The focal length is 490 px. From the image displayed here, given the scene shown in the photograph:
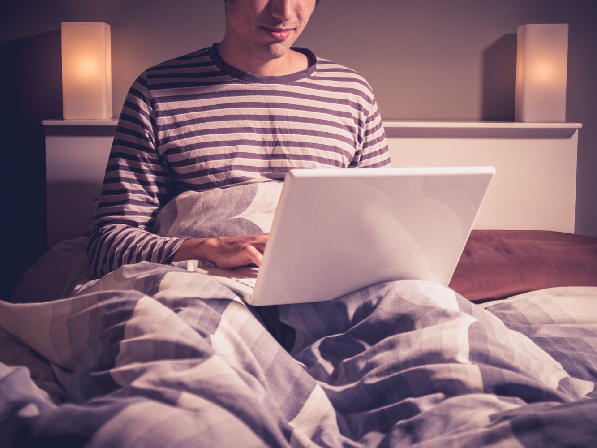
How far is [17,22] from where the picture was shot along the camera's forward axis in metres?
1.84

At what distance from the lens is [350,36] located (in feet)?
6.33

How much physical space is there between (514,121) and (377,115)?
34.9 inches

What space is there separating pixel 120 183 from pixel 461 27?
1525 mm

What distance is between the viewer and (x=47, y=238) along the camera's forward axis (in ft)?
6.39

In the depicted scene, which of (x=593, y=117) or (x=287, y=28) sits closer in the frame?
(x=287, y=28)

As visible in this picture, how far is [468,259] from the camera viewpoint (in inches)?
46.3

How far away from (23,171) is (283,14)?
1363 millimetres

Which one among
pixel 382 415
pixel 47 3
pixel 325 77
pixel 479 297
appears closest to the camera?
pixel 382 415

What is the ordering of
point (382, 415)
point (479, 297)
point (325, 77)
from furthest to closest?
point (325, 77)
point (479, 297)
point (382, 415)

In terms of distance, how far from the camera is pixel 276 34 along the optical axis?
1.10 meters

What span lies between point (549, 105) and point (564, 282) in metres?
1.00

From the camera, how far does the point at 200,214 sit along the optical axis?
3.23ft

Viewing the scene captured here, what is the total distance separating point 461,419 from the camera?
0.49 m

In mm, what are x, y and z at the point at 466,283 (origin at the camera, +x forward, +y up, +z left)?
(1102, -134, -377)

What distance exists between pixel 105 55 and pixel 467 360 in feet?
5.30

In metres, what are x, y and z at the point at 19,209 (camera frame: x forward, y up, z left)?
(1.97, 0.06, 1.11)

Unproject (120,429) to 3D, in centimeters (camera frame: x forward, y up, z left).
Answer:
(42, -17, 15)

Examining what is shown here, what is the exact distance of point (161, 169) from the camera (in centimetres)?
111

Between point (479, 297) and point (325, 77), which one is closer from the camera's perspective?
point (479, 297)

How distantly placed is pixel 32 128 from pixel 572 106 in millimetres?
2145

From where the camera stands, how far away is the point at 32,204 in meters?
1.97

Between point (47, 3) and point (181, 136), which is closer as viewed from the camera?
point (181, 136)
